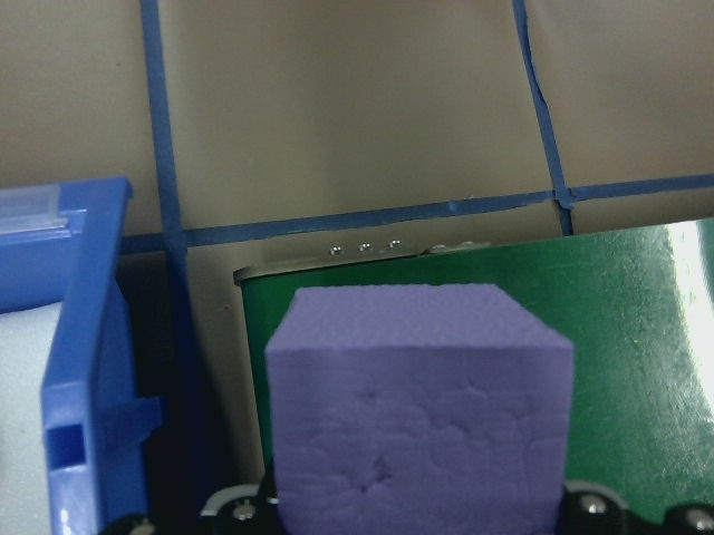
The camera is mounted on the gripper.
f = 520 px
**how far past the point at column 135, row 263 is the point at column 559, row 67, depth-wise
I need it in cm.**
8.1

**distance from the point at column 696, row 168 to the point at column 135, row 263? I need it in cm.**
37.4

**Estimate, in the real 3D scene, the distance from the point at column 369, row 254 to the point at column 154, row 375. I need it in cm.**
13.1

